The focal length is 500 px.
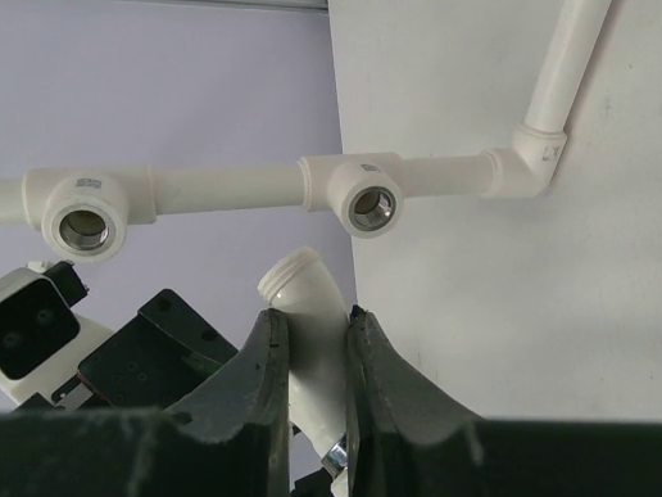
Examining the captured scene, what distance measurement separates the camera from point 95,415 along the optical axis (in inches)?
1.32

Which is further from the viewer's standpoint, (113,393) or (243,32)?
(243,32)

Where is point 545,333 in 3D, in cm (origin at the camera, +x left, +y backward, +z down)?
(-15.3, -35.4, 6.0)

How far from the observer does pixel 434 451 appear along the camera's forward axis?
4.0 cm

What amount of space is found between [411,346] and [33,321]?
1.387ft

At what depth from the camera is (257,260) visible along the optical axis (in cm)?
82.1

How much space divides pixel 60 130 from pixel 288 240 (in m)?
0.388

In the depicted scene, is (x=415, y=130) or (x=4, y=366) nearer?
(x=4, y=366)

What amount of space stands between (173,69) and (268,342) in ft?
2.687

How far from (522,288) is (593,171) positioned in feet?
0.348

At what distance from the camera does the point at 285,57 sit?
2.911 feet

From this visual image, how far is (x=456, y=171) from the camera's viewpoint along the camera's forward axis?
12.42 inches

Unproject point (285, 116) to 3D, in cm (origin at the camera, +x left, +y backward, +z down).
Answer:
(7.9, -86.9, -22.7)

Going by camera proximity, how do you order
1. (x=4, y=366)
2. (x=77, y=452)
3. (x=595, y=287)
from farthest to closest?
1. (x=595, y=287)
2. (x=4, y=366)
3. (x=77, y=452)

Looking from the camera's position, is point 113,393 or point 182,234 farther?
point 182,234

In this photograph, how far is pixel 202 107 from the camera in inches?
32.74

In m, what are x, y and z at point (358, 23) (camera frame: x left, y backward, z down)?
(-0.038, -0.701, -0.311)

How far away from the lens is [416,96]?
53.7 centimetres

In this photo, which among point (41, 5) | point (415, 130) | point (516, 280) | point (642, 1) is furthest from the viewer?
point (41, 5)

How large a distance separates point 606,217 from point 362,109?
0.462 metres

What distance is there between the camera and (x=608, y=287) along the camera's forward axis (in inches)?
11.66

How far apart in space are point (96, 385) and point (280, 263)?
0.510 ft

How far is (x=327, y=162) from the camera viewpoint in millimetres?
291
